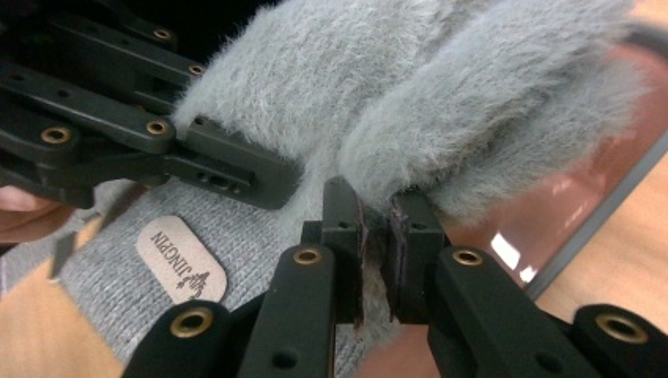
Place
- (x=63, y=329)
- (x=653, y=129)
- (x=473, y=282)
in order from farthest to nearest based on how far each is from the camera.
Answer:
(x=63, y=329) > (x=653, y=129) > (x=473, y=282)

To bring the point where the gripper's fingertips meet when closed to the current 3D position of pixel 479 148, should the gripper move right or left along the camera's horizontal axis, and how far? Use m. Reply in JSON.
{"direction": "right", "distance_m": 0.028}

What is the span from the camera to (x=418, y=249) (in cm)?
7.5

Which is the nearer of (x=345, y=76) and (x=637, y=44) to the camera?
(x=345, y=76)

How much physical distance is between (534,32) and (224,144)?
84 millimetres

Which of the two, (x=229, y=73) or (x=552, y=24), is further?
(x=229, y=73)

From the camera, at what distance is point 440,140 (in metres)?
0.083

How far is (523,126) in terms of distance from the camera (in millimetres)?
81

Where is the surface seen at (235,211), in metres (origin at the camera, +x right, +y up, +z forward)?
(-0.033, -0.007, 0.116)

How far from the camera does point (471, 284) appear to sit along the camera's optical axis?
0.200 feet

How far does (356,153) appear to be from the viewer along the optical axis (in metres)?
0.105

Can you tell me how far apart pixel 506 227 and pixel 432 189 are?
14.2cm

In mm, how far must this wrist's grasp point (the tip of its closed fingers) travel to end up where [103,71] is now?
102

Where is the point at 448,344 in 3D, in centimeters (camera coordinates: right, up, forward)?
(2.3, -3.1, 6.7)

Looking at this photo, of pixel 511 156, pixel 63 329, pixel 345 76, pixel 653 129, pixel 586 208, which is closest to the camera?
pixel 511 156

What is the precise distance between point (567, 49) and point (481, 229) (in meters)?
0.154

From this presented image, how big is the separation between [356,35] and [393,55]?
0.041 feet

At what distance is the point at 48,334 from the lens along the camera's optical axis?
0.273 metres

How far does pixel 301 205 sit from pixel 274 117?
0.096 feet

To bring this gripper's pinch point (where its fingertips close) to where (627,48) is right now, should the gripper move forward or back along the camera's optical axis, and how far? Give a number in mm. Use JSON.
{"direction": "forward", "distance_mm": 46}

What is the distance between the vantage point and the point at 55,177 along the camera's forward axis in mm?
83

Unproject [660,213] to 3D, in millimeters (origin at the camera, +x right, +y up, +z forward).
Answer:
(184, -13, 191)

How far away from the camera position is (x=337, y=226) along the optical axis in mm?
75

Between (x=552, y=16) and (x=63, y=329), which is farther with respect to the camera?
(x=63, y=329)

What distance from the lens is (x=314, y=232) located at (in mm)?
81

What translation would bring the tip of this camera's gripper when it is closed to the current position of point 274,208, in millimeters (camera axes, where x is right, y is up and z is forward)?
(-29, 2, 8)
